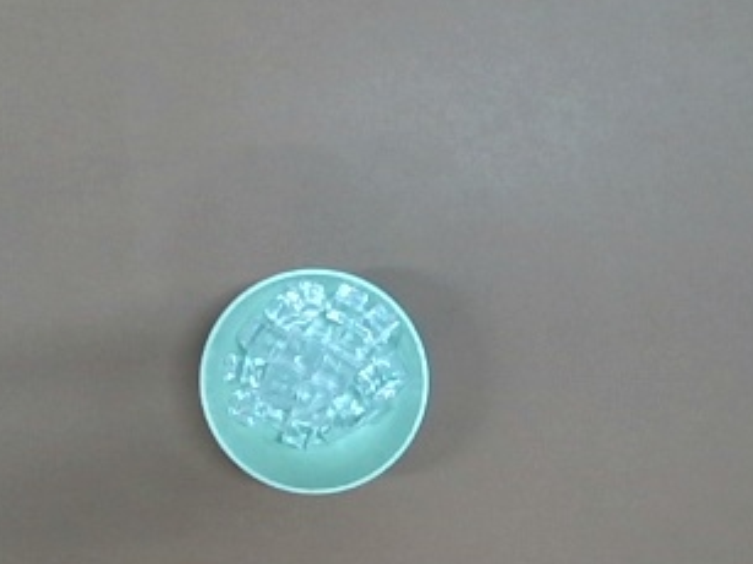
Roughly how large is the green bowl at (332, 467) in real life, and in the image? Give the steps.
True size ~ 13.4 cm
Edges: (203, 369), (427, 394)
Size in the image = sqrt((427 - 203)**2 + (394 - 369)**2) = 225 px
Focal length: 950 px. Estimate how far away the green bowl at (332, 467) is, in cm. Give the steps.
Depth = focal length * true size / size in the image = 950 * 13.4 / 225 = 56.6 cm
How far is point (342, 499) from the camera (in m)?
0.620
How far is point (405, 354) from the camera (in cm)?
56.8
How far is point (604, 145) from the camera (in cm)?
58.7
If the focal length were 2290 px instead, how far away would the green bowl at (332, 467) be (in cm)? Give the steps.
Depth = focal length * true size / size in the image = 2290 * 13.4 / 225 = 136.4 cm
